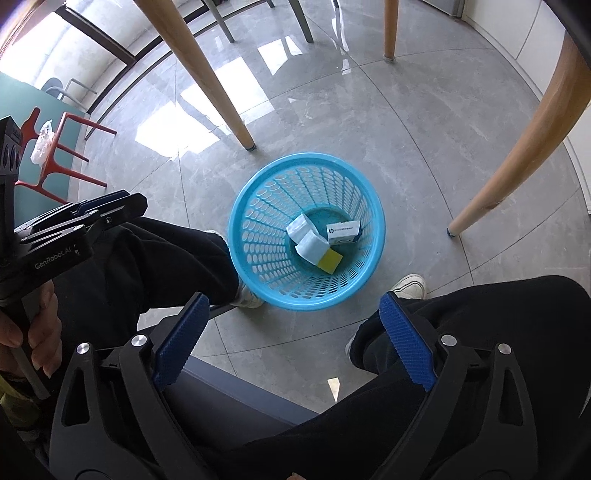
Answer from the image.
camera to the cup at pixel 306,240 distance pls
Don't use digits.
fifty-three centimetres
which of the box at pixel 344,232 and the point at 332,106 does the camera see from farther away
the point at 332,106
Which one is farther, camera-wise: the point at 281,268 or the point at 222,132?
the point at 222,132
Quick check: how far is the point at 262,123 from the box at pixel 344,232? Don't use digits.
forty-nine centimetres
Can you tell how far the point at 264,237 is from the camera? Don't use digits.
fifty-one centimetres
